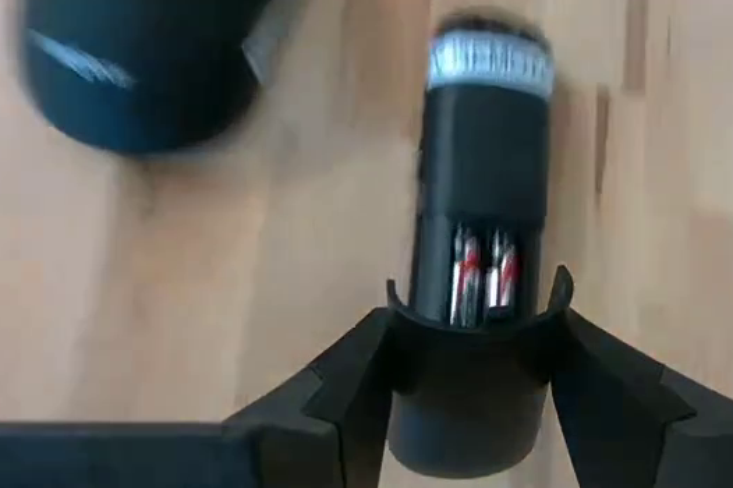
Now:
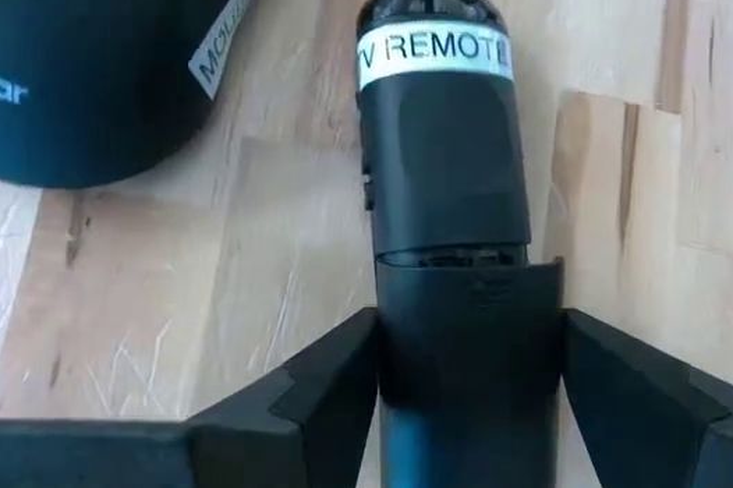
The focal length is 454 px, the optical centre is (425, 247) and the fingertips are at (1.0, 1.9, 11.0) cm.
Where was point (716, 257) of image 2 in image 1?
[677, 212]
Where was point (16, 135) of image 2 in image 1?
[124, 115]
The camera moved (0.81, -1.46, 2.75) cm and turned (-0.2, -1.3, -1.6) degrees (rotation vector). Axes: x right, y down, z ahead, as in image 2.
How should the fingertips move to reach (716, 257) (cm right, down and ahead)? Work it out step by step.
Match in image 1: (677, 212)
Lens distortion: small
With the camera's turn undone = (677, 212) rotated by (0.2, 1.3, 1.6) degrees = (692, 217)
Parallax in y = 217 - 257 = -40 px
Pixels from centre = 217 - 247 = -30 px
Depth = (focal length * move down - pixels from centre * move ahead) / parallax = (454 * (-1.46) - (-30) * 2.75) / (-40) = (-662.84 - (-82.5)) / (-40) = -580.34 / (-40) = 14.5 cm
Right of the camera = (x - centre x) * depth / focal length = (716 - 425) * 14.5 / 454 = 9.3 cm
Down from the camera = (y - centre y) * depth / focal length = (257 - 247) * 14.5 / 454 = 0.3 cm
Offset = (right, down, depth) - fingertips = (9.3, 0.3, 14.5) - (1.0, 1.9, 11.0) = (8.3, -1.6, 3.5) cm
If I closed now, would that point be between the fingertips? no
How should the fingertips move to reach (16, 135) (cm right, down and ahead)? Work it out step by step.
Match in image 1: (124, 115)
Lens distortion: small
With the camera's turn undone = (124, 115) rotated by (0.2, 1.3, 1.6) degrees = (142, 107)
Parallax in x = 142 - 16 = 126 px
Pixels from centre = 142 - 425 = -283 px
Depth = (focal length * move right - pixels from centre * move ahead) / parallax = (454 * 0.81 - (-283) * 2.75) / 126 = (367.74 - (-778.25)) / 126 = 1145.99 / 126 = 9.1 cm
Right of the camera ~ -8.4 cm
Down from the camera ~ -2.3 cm
Offset = (right, down, depth) - fingertips = (-8.4, -2.3, 9.1) - (1.0, 1.9, 11.0) = (-9.4, -4.2, -1.9) cm
If I closed now, would that point be between the fingertips? no
